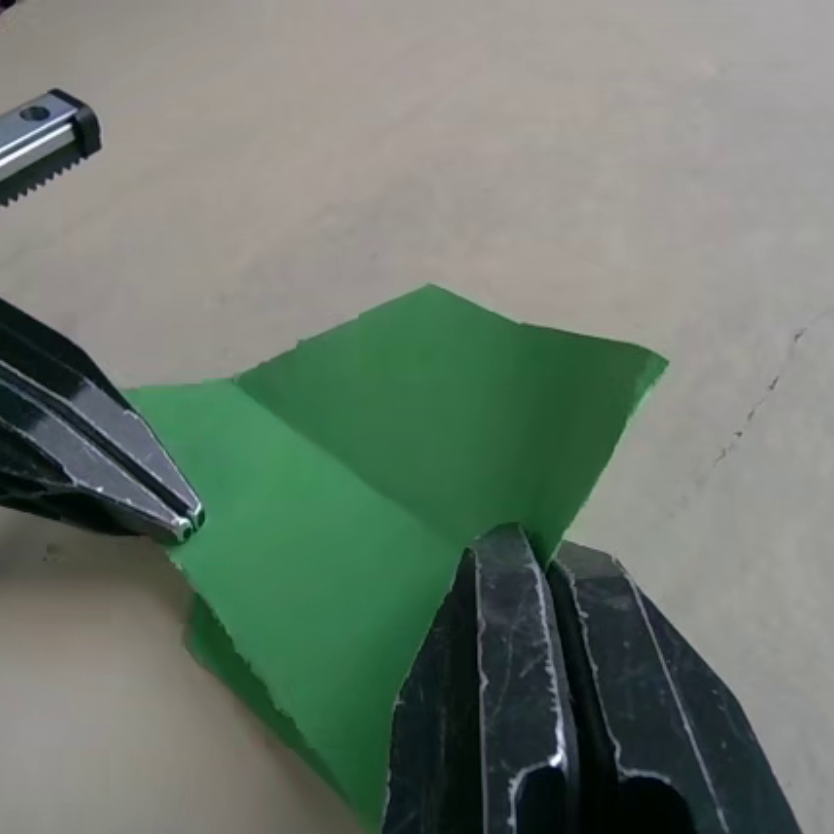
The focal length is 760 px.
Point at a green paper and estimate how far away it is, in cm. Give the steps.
Pixel: (347, 462)
Edges: (216, 673), (453, 295)
Size in the image = √((453 − 216)² + (673 − 295)²) = 446 px
Physical size ≈ 8.2 cm
Depth = focal length × physical size ÷ size in the image = 760 × 8.2 ÷ 446 = 14.0 cm
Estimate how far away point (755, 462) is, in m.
0.120
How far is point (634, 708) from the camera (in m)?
0.064
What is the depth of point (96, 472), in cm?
13.5
